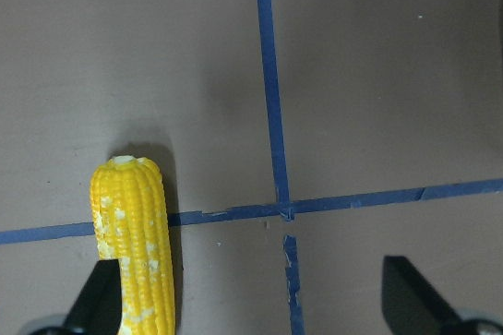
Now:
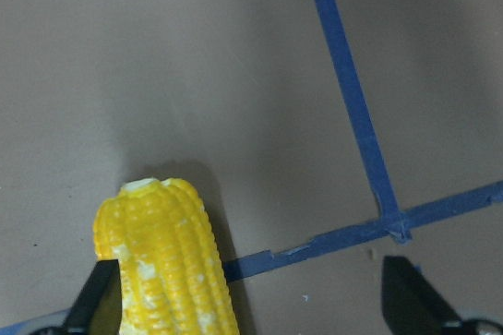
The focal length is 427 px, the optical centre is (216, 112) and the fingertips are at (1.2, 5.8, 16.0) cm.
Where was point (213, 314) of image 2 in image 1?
[155, 245]
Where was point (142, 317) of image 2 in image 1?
[113, 239]
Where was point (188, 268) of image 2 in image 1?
[145, 216]
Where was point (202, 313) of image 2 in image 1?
[149, 243]
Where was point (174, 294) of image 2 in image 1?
[134, 230]
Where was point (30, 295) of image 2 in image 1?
[41, 212]
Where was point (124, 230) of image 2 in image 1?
[109, 188]
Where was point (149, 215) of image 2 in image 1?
[127, 182]
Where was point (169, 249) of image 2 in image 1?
[135, 204]
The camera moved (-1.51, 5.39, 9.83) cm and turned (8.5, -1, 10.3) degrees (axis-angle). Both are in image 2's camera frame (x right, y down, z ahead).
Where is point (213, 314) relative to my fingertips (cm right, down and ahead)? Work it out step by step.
In image 1: (155, 245)
Lens distortion: small
Corrected for the turn = (155, 245) rotated by (-8.5, 1, -10.3) degrees = (191, 327)
Parallax in x = 191 − 213 = -22 px
Pixels from centre = 191 − 216 = -25 px
Depth = (focal length × move right − pixels from centre × move ahead) / parallax = (427 × (-1.51) − (-25) × 9.83) / (-22) = (-644.77 − (-245.75)) / (-22) = -399.02 / (-22) = 18.1 cm
Right of the camera = (x − centre x) × depth / focal length = (213 − 216) × 18.1 / 427 = -0.1 cm
Down from the camera = (y − centre y) × depth / focal length = (314 − 112) × 18.1 / 427 = 8.6 cm
From the fingertips = (right, down, depth) − fingertips = (-0.1, 8.6, 18.1) − (1.2, 5.8, 16.0) = (-1.3, 2.8, 2.1) cm
Would the fingertips close on that exact spot? no
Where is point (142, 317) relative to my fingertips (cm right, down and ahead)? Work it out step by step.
In image 1: (113, 239)
Lens distortion: small
Corrected for the turn = (113, 239) rotated by (-8.5, 1, -10.3) degrees = (146, 328)
Parallax in y = 328 − 317 = 11 px
Pixels from centre = 328 − 112 = 216 px
Depth = (focal length × move down − pixels from centre × move ahead) / parallax = (427 × 5.39 − 216 × 9.83) / 11 = (2301.53 − 2123.28) / 11 = 178.25 / 11 = 16.2 cm
Right of the camera = (x − centre x) × depth / focal length = (142 − 216) × 16.2 / 427 = -2.8 cm
Down from the camera = (y − centre y) × depth / focal length = (317 − 112) × 16.2 / 427 = 7.8 cm
From the fingertips = (right, down, depth) − fingertips = (-2.8, 7.8, 16.2) − (1.2, 5.8, 16.0) = (-4.0, 2.0, 0.2) cm
Would the fingertips close on that exact spot? no
